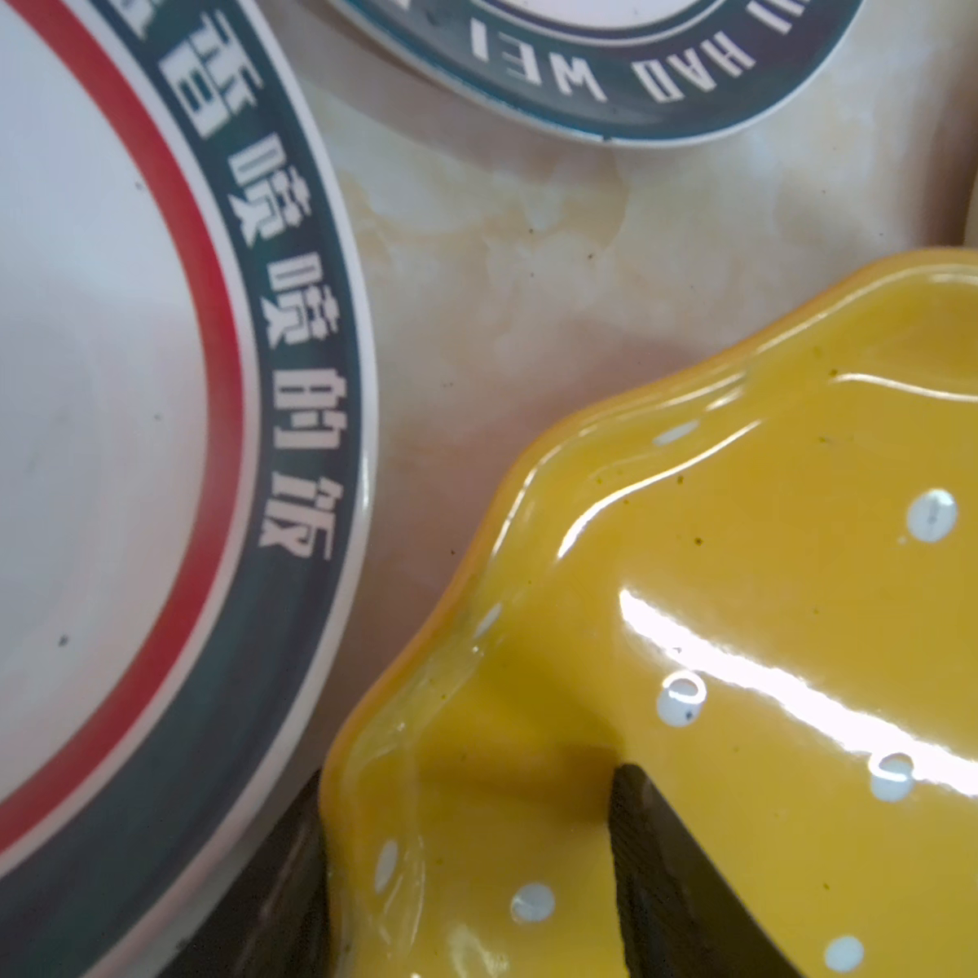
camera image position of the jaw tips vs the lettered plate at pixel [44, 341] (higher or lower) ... lower
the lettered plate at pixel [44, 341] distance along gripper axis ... 1.8 centimeters
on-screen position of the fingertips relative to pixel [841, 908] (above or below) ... above
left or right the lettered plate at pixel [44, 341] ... left
